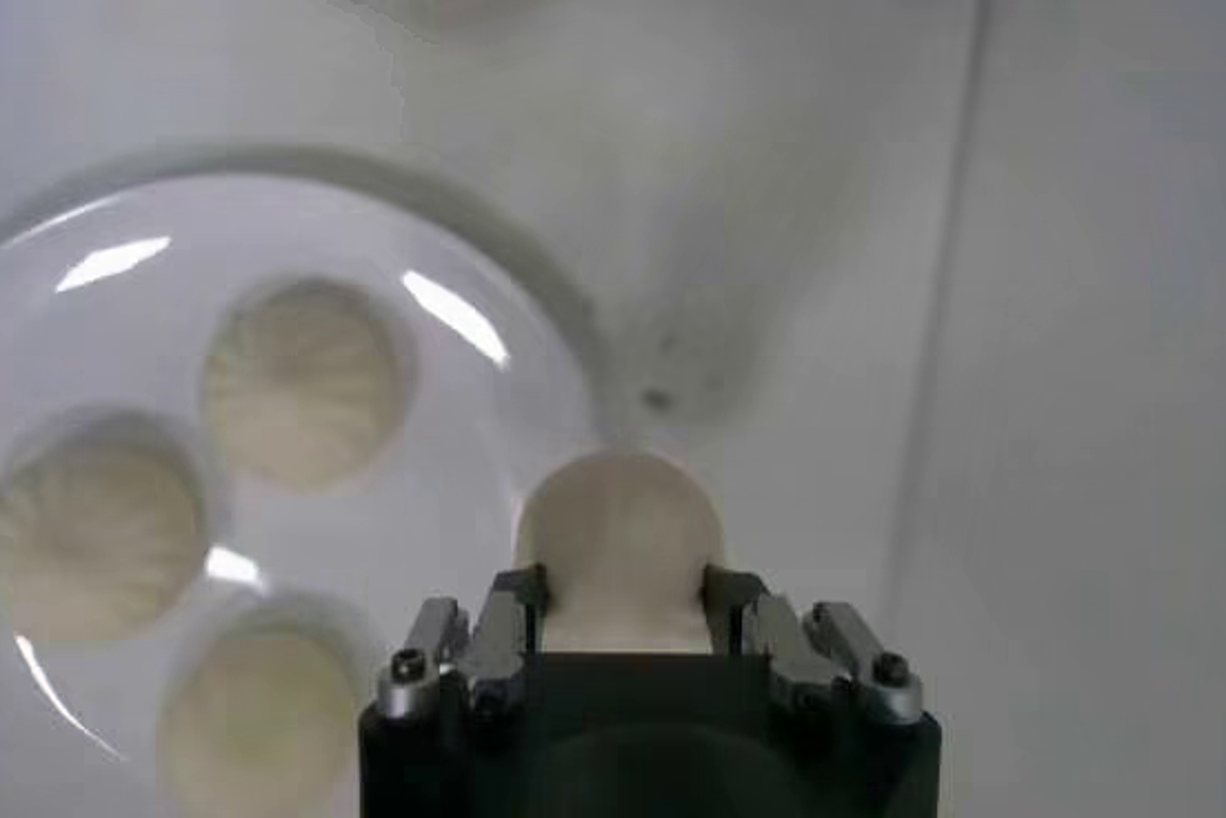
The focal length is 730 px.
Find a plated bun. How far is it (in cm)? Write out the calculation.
Position in the image: (305, 383)
Edges: (207, 428), (395, 348)
Apparent size = sqrt((395 - 207)^2 + (428 - 348)^2) = 204 px
Actual size ≈ 8.9 cm
Depth = focal length * actual size / apparent size = 730 * 8.9 / 204 = 31.8 cm
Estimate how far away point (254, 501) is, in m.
0.328
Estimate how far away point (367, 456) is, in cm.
33.6
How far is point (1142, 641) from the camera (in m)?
0.438
